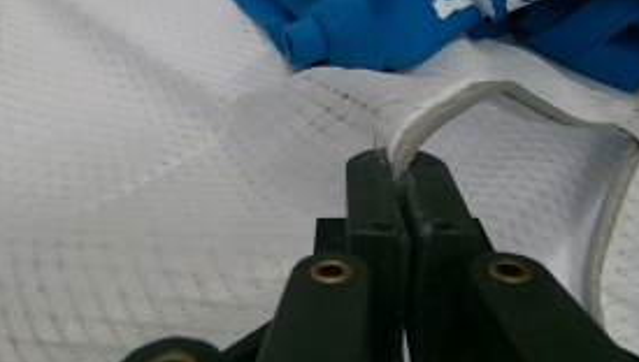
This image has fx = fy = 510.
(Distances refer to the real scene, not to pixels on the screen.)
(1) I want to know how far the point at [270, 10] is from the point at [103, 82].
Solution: 8.8 centimetres
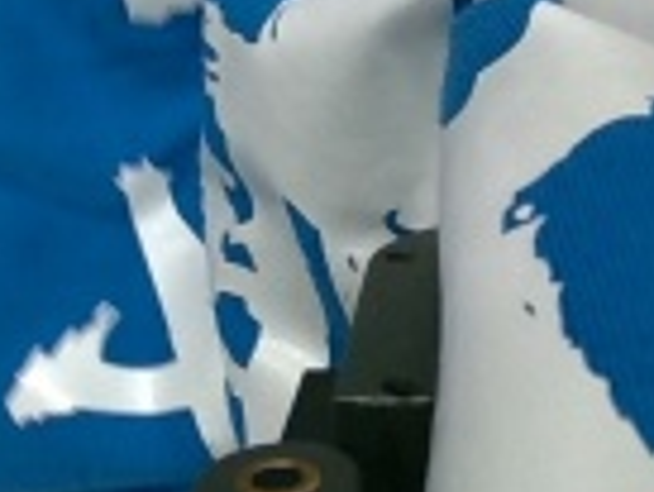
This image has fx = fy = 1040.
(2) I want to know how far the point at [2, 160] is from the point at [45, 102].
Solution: 1.3 centimetres
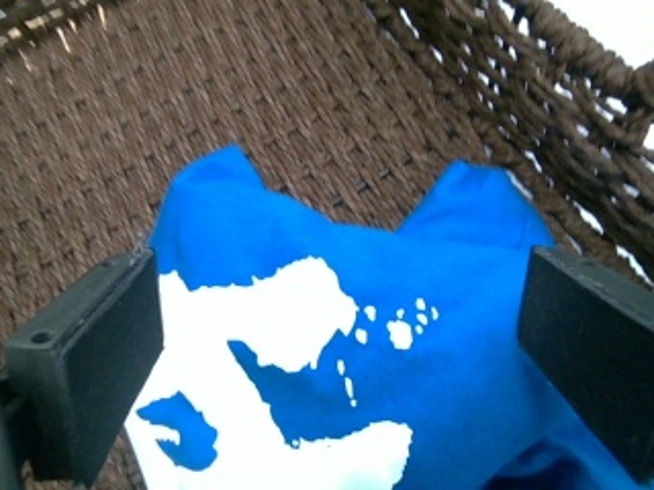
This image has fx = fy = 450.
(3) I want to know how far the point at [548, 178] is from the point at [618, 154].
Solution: 4.1 centimetres
